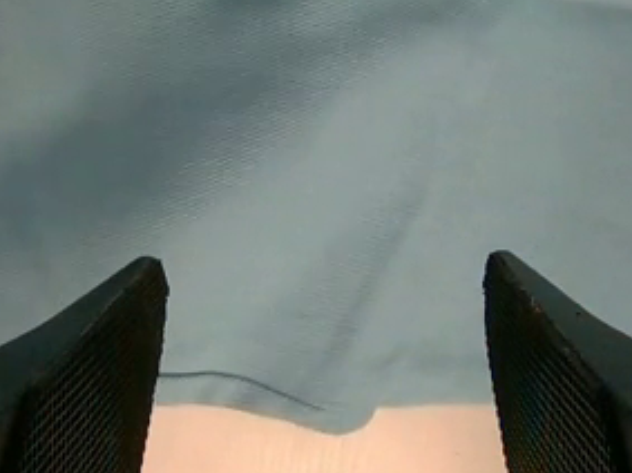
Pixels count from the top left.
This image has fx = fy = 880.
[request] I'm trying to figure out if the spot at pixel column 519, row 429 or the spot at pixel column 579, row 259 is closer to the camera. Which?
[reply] The spot at pixel column 519, row 429.
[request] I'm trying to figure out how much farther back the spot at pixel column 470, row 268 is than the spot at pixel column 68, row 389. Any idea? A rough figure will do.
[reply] 27 cm.
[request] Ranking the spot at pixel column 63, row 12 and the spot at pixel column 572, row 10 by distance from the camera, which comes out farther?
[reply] The spot at pixel column 572, row 10.
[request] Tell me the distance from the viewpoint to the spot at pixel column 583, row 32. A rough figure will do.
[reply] 34 cm.
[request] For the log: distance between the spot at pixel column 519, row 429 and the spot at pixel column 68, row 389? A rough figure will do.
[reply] 6 cm.
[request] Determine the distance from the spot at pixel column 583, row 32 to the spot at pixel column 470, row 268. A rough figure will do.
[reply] 11 cm.
